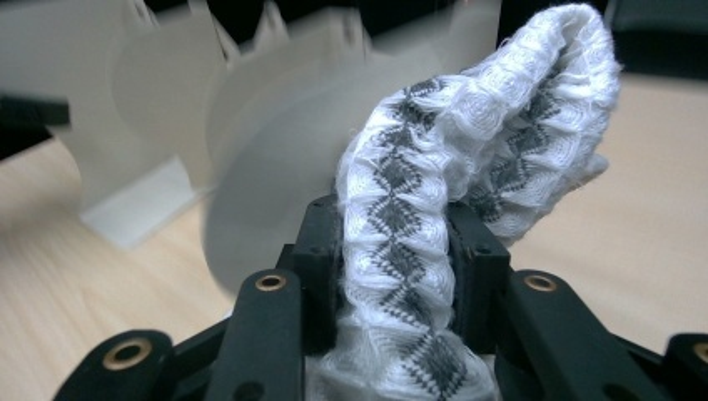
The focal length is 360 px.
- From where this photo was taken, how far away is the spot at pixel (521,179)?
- 4.0 inches
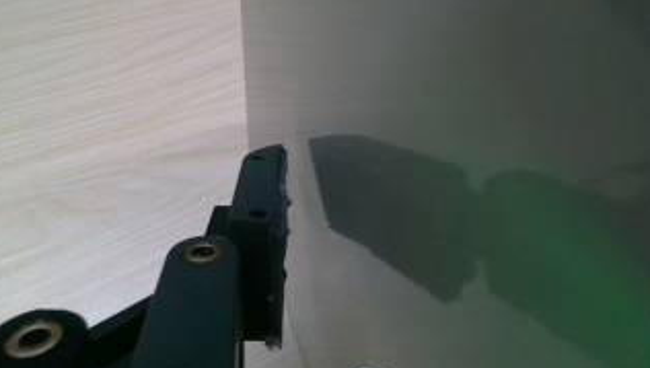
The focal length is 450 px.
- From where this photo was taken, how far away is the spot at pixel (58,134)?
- 9.1 inches
